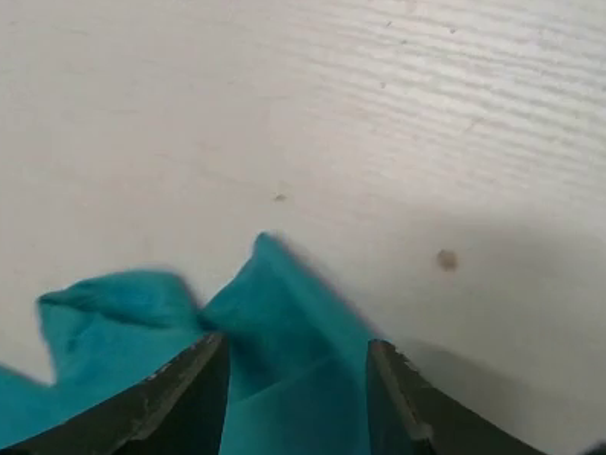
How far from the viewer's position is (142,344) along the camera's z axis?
0.653 feet

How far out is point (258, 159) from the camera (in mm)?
196

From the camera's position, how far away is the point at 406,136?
0.589 feet

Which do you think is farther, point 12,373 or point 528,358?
point 12,373

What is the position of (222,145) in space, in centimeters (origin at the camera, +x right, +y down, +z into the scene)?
(-2.6, -2.6, 20.0)

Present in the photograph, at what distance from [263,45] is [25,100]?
0.096m

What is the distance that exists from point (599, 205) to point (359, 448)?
0.331 feet

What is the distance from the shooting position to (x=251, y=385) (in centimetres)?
19.4

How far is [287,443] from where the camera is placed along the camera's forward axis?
0.189 m

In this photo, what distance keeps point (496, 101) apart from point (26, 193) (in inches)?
6.68

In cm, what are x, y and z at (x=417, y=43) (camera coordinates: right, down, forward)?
(3.3, -5.3, 17.8)

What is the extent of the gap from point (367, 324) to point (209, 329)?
0.174ft

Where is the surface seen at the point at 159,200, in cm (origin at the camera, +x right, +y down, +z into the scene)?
(-4.9, -0.9, 20.9)

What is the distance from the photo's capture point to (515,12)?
0.552 feet

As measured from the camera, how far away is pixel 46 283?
0.227 meters

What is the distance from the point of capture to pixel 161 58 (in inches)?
8.13

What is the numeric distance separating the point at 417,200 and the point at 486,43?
0.156ft

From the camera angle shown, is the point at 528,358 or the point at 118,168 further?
the point at 118,168

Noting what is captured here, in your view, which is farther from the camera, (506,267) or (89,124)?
(89,124)

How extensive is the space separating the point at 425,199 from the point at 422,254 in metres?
0.016

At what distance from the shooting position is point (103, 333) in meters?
0.203
